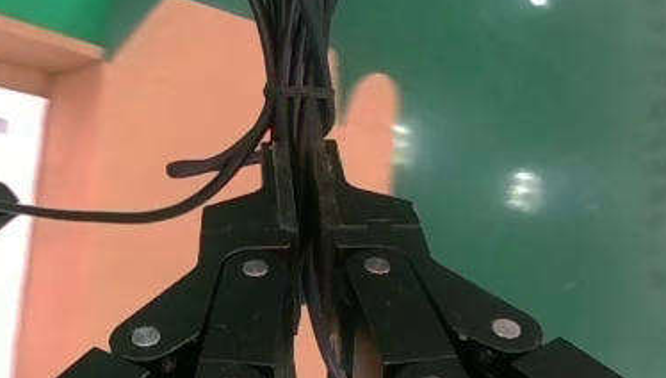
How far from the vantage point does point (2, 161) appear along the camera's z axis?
0.397 metres

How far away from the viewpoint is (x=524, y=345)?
102 millimetres

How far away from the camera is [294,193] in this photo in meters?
0.147

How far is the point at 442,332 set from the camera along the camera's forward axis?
0.103m

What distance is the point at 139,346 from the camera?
100mm

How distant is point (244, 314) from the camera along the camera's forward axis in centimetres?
10.7

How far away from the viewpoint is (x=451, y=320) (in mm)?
107

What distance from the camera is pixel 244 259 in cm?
12.1
